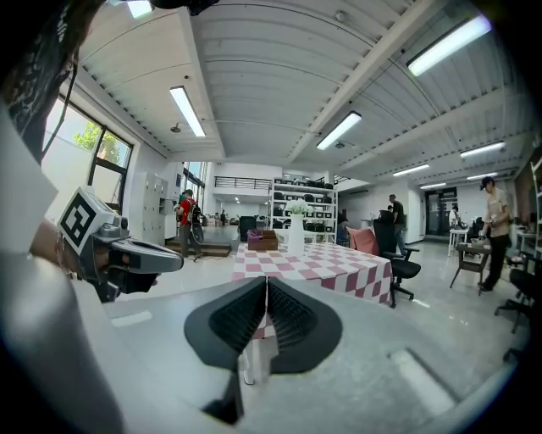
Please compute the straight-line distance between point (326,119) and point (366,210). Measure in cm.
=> 435.0 centimetres
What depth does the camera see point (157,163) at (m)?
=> 2.865 metres
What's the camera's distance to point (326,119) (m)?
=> 1.794 metres
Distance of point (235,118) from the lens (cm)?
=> 214.5 centimetres
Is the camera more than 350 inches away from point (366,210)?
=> no
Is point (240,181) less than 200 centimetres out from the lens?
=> no
